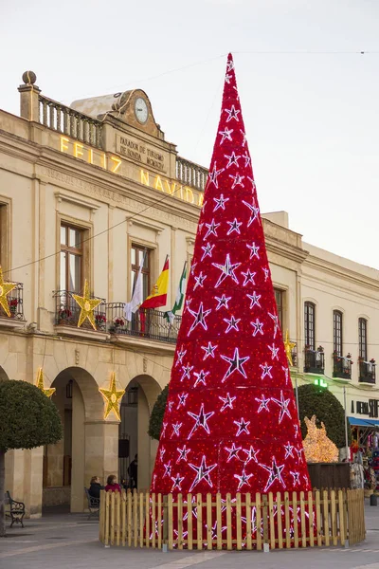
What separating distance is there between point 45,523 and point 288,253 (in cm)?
1749

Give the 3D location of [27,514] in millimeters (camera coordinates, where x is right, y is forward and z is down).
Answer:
(-3642, 24859, 5180)

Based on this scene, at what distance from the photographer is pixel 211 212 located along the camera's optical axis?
16531mm

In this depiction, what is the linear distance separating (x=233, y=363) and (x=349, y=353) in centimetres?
2759

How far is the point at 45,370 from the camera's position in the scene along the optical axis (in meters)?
25.8

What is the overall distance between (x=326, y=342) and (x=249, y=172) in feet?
81.3

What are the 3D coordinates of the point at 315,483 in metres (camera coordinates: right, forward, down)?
(2.86, 24.95, 4.49)

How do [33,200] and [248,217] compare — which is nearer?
[248,217]

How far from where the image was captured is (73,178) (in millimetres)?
27344

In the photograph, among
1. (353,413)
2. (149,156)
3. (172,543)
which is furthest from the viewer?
(353,413)

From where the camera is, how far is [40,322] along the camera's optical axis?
25688 millimetres

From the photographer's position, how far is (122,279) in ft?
95.7

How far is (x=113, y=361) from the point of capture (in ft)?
93.1

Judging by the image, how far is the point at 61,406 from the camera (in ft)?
106

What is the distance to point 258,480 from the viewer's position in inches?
600

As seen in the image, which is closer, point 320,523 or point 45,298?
point 320,523

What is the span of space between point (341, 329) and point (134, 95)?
1613cm

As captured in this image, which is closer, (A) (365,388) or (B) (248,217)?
(B) (248,217)

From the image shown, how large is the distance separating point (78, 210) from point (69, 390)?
6.87 metres

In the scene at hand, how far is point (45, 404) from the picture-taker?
2045 cm

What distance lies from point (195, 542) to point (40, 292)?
38.8 ft

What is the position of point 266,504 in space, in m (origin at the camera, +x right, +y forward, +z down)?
(1.04, 14.86, 2.96)

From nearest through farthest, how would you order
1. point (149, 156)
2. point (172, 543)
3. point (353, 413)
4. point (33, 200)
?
point (172, 543) → point (33, 200) → point (149, 156) → point (353, 413)
